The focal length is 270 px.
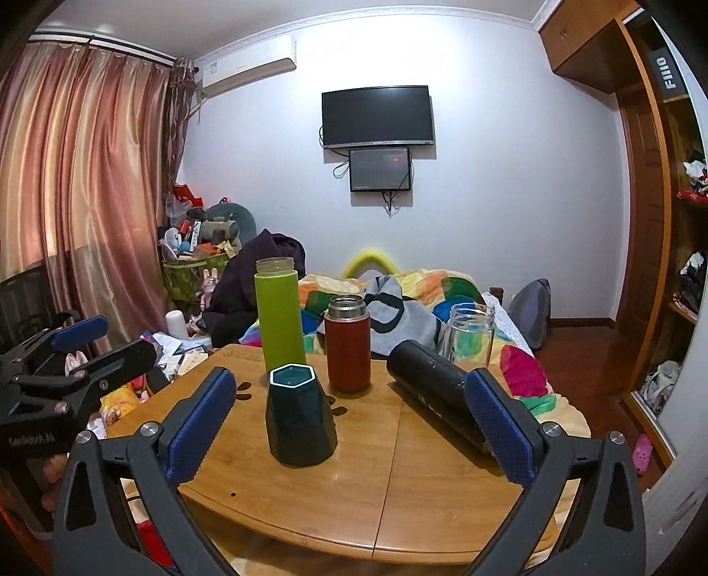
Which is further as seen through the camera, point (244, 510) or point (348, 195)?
point (348, 195)

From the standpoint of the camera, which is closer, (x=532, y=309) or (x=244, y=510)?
(x=244, y=510)

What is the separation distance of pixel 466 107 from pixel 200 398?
6.818 ft

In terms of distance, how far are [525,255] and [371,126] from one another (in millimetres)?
1398

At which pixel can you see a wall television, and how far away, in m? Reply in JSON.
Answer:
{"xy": [376, 116], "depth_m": 1.547}

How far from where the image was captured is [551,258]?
62.88 inches

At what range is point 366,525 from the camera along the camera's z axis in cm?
16.5

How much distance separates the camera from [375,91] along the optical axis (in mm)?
1484

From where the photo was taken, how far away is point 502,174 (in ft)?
5.000

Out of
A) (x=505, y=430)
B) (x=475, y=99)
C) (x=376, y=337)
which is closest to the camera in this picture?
(x=505, y=430)

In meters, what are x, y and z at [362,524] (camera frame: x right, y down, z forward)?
(0.012, 0.190, 0.167)

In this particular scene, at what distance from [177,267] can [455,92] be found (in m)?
2.367

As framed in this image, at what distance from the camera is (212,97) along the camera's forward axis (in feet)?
5.776

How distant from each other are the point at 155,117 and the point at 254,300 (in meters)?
1.950

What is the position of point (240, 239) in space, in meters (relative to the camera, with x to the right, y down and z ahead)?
(-0.804, -0.408, 1.927)

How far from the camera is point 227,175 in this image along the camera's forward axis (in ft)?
6.406

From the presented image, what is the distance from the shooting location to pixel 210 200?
80.58 inches

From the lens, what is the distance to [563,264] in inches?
62.23

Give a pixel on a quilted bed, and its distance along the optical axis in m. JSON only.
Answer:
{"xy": [443, 287], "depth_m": 0.988}
